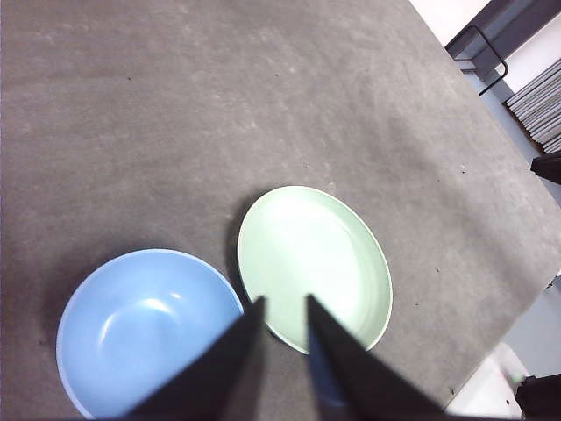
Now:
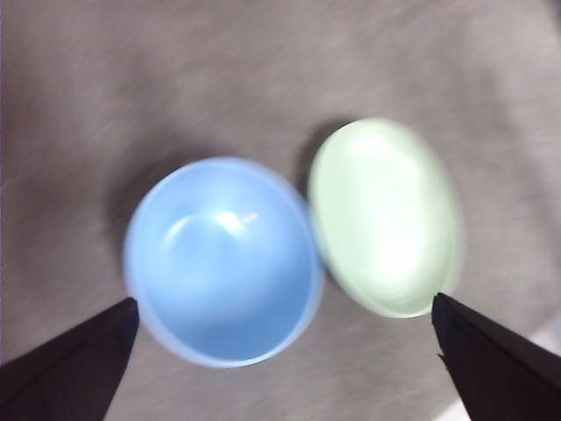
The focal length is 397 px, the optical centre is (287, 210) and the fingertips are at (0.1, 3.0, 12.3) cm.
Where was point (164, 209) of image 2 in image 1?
[92, 307]
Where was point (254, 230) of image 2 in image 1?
[186, 308]
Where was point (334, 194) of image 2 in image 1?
[264, 258]
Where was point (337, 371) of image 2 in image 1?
out of view
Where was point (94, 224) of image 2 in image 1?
[37, 332]
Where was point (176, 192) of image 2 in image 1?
[102, 289]
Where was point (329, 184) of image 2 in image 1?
[257, 250]
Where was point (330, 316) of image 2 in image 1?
[279, 373]
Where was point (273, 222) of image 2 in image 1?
[202, 296]
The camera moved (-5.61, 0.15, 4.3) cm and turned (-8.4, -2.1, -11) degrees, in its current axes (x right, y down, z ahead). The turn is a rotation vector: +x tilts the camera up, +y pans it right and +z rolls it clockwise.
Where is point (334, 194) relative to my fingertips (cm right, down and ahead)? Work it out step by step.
Match in image 1: (264, 258)
Lens distortion: small
With the camera's turn undone = (264, 258) rotated by (8.4, 2.1, 11) degrees = (275, 196)
Parallax in x = 275 - 334 = -59 px
Pixels from centre = 275 - 287 = -12 px
Depth = (focal length * move right - pixels from centre * move ahead) / parallax = (397 * (-5.61) - (-12) * 4.3) / (-59) = (-2227.17 - (-51.6)) / (-59) = -2175.57 / (-59) = 36.9 cm
Right of the camera = (x - centre x) * depth / focal length = (334 - 287) * 36.9 / 397 = 4.4 cm
Down from the camera = (y - centre y) * depth / focal length = (194 - 210) * 36.9 / 397 = -1.5 cm
From the fingertips = (right, down, depth) - fingertips = (4.4, -1.5, 36.9) - (0.1, 3.0, 12.3) = (4.3, -4.5, 24.6) cm
Would closing now pinch that exact spot? no
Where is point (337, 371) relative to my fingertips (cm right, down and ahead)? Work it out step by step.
Match in image 1: out of view, so can't triangulate
Estimated depth ~ 35.0 cm
Right of the camera = (x - centre x) * depth / focal length = (337 - 287) * 35.0 / 397 = 4.4 cm
Down from the camera = (y - centre y) * depth / focal length = (371 - 210) * 35.0 / 397 = 14.2 cm
From the fingertips = (right, down, depth) - fingertips = (4.4, 14.2, 35.0) - (0.1, 3.0, 12.3) = (4.3, 11.2, 22.7) cm
Would closing now pinch that exact spot? no
